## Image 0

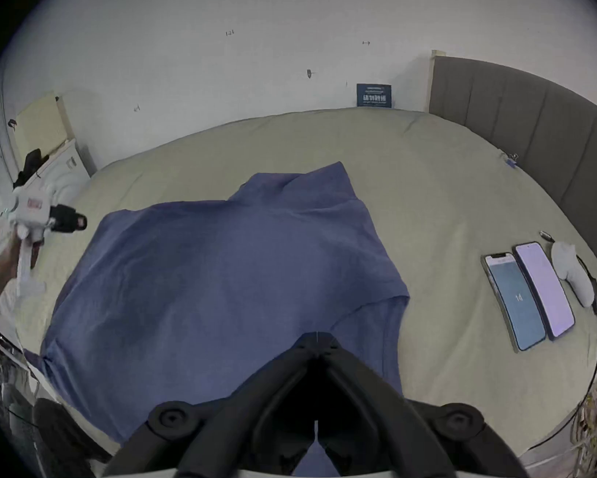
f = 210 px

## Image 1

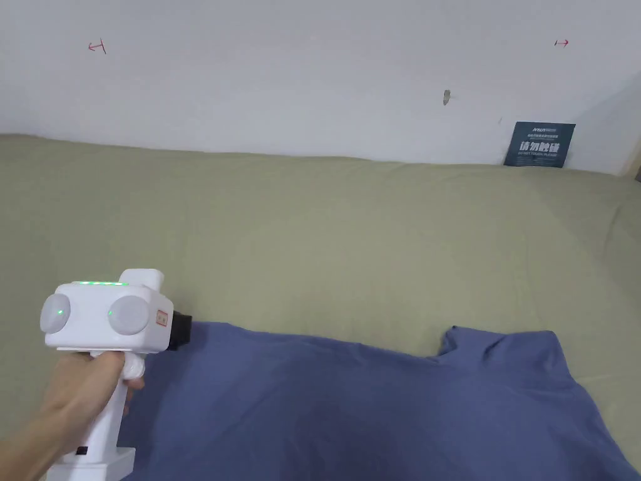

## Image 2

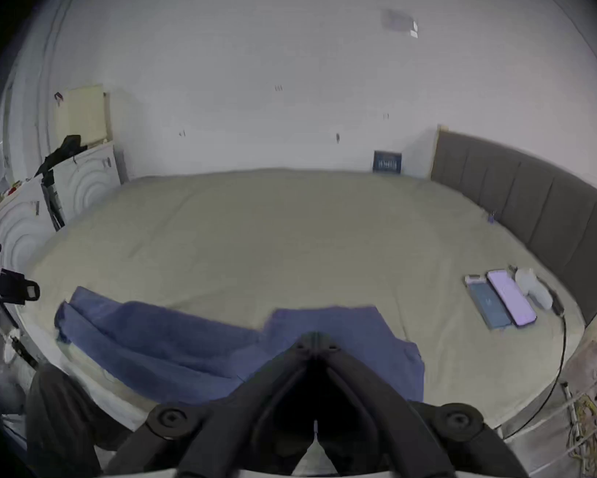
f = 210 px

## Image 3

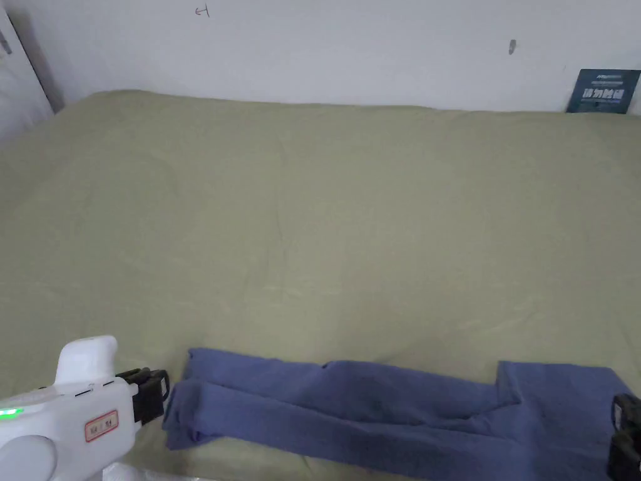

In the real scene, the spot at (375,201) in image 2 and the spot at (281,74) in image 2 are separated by 0.861 meters, point to point.
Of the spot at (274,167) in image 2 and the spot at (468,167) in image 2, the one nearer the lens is the spot at (468,167) in image 2.
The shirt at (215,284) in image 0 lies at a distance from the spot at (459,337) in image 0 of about 0.273 meters.
